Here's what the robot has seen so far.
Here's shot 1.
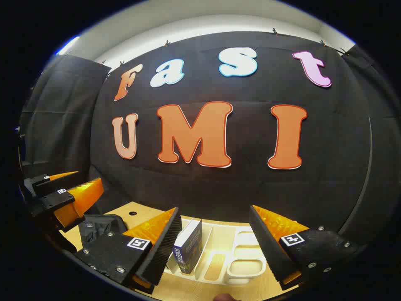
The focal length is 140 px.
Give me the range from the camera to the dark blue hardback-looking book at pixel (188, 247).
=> About 9.9 in.
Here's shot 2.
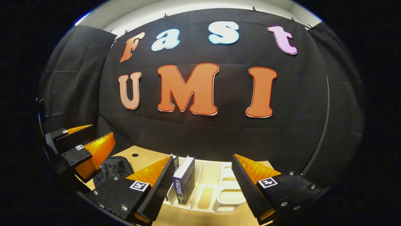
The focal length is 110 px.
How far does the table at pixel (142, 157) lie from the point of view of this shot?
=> About 26.2 in.
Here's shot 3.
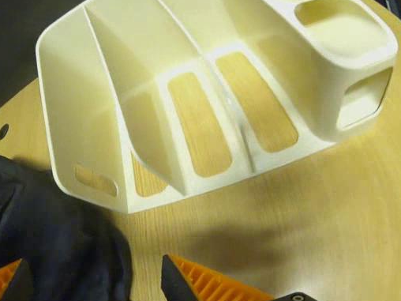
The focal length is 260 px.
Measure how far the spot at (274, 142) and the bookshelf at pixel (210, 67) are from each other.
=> About 6.0 in.
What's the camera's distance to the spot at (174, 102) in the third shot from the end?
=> About 22.5 in.
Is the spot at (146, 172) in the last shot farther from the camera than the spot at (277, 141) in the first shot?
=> No.
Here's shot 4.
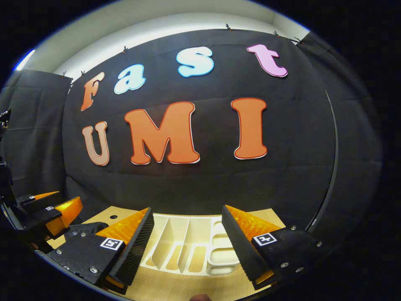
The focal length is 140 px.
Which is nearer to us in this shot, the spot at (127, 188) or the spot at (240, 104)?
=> The spot at (240, 104).
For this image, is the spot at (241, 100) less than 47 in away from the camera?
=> Yes.
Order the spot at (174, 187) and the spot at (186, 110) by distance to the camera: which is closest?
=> The spot at (186, 110).
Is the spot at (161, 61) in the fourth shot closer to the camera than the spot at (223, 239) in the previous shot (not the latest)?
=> No.
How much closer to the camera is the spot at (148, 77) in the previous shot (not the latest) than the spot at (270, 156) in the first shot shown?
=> 3.1 in.
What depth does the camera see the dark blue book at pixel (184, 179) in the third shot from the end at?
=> About 10.9 in.
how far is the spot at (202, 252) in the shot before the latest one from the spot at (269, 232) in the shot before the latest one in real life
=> About 2.8 in.
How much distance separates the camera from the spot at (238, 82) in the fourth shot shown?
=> About 18.9 in.
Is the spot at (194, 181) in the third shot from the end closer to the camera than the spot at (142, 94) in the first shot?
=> Yes.
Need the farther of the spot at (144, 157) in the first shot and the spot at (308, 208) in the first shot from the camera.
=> The spot at (144, 157) in the first shot.
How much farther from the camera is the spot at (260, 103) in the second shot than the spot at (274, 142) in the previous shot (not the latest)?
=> 8.3 in.
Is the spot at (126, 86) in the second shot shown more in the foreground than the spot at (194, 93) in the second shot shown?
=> No.
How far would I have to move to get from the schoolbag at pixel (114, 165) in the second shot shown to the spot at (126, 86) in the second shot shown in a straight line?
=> About 24.5 in.
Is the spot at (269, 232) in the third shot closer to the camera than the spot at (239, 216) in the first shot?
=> Yes.
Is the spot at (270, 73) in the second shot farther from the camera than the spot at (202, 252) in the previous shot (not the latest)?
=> Yes.
